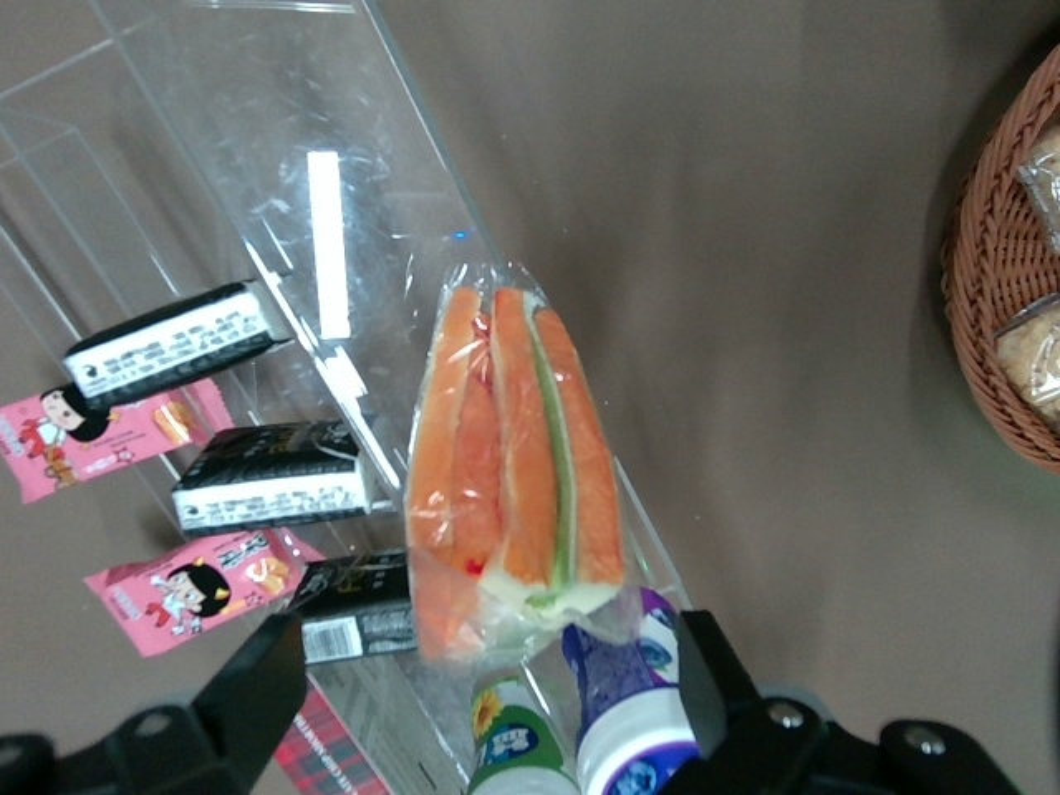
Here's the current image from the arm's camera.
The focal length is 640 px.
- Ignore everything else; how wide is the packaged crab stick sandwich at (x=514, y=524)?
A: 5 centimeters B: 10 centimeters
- A: 5 centimeters
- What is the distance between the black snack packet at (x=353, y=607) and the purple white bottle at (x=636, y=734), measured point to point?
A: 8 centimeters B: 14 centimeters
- B: 14 centimeters
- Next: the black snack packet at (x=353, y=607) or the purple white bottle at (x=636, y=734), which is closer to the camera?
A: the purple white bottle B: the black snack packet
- A: the purple white bottle
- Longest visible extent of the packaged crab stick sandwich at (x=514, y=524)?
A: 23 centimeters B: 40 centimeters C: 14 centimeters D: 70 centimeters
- C: 14 centimeters
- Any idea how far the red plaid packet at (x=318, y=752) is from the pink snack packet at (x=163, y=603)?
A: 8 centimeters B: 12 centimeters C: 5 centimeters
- B: 12 centimeters
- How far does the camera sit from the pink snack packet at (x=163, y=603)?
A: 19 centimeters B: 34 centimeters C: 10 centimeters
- B: 34 centimeters
